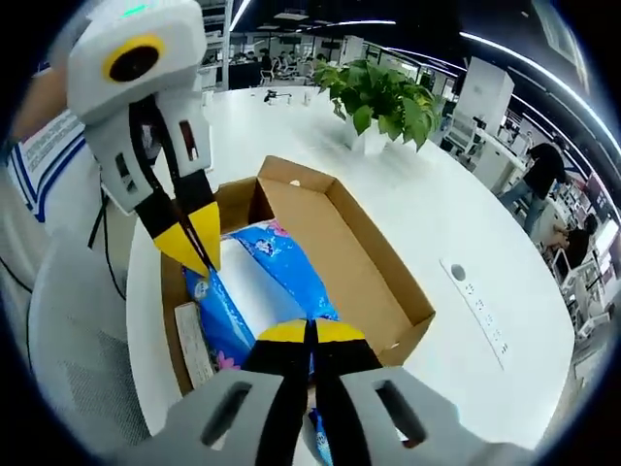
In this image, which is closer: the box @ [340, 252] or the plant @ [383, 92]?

The box.

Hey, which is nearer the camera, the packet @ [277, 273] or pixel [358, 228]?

The packet @ [277, 273].

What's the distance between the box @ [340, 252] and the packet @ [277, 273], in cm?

Around 15.4 cm.

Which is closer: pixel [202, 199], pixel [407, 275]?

Pixel [202, 199].

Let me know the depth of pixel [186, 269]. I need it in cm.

Around 13.4 cm.

